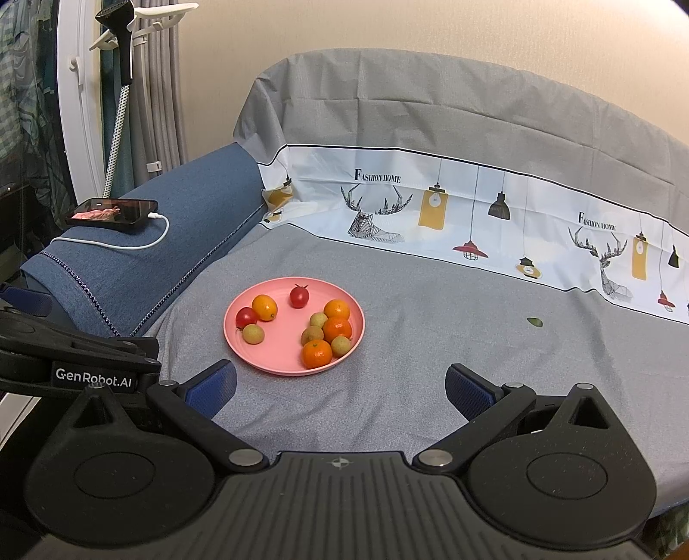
How far is the surface at <552, 115> from me, looking through this camera?
Options: 1.23m | 2.53m | 0.29m | 0.60m
0.60m
What is the direct line distance between the surface at <158, 200> and the surface at <482, 372>?
Options: 0.57m | 0.31m | 1.05m
0.57m
checking depth order, the surface at <163, 404> or the surface at <482, 372> nearer the camera?
Options: the surface at <163, 404> | the surface at <482, 372>
the surface at <163, 404>
